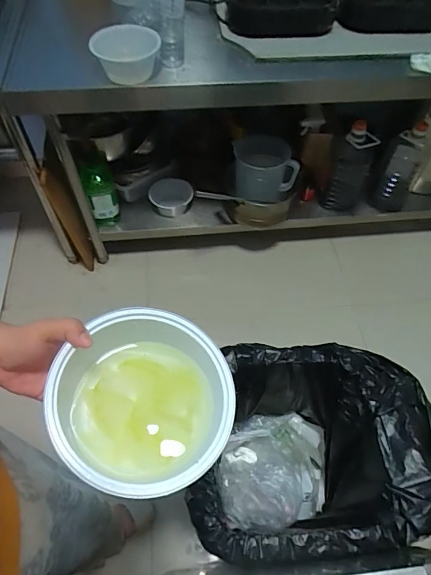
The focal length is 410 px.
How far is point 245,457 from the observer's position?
0.997 m

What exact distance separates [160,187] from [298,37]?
681 millimetres

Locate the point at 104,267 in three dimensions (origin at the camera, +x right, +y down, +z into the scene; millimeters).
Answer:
(-448, -82, 1637)

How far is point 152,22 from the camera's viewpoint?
1.159 metres

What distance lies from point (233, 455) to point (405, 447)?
39.4 cm

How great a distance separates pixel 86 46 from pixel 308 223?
954 millimetres

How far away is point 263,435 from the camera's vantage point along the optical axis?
97.9 cm

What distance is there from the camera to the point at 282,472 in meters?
0.906

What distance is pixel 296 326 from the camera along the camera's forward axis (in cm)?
170.9

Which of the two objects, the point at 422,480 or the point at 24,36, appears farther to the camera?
the point at 24,36

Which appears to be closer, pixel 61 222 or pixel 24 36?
pixel 24 36

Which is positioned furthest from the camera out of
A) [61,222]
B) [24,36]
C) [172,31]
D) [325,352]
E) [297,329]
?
[297,329]

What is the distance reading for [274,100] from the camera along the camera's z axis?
3.414ft

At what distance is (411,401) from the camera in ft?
2.790

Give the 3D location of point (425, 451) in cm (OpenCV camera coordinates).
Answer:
(40.9, 32.0, 78.9)

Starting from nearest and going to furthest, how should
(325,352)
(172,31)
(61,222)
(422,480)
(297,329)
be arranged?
(422,480), (325,352), (172,31), (61,222), (297,329)

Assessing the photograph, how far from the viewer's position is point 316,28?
3.596 feet

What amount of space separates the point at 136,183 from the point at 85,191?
215 millimetres

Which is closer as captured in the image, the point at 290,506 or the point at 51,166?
the point at 290,506

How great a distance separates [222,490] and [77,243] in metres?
1.004

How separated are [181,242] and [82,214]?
40.7 centimetres

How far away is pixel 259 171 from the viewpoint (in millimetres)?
1406

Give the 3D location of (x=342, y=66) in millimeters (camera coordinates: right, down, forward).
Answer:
(338, -586, 1078)
